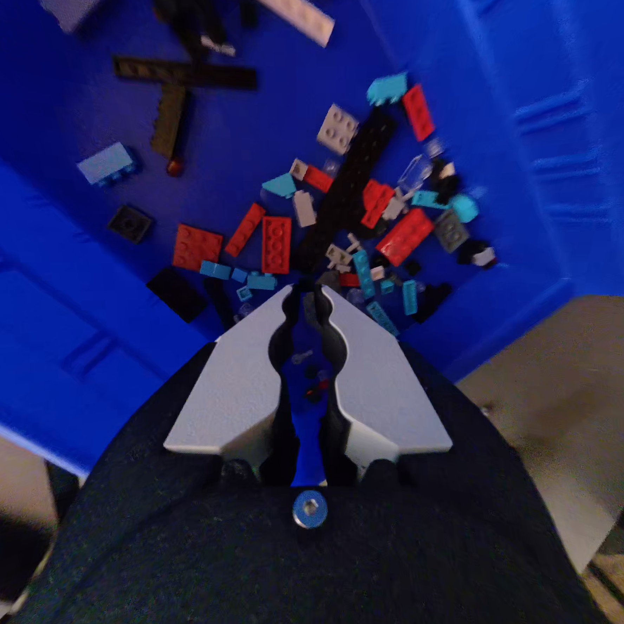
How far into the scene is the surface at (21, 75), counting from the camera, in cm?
12.8 centimetres
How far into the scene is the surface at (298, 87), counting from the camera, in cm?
14.6 centimetres
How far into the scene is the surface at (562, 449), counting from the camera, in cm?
28.8 centimetres
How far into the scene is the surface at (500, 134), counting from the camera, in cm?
13.1 centimetres
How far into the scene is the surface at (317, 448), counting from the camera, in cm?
17.1 centimetres
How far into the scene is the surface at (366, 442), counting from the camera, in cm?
6.7 centimetres
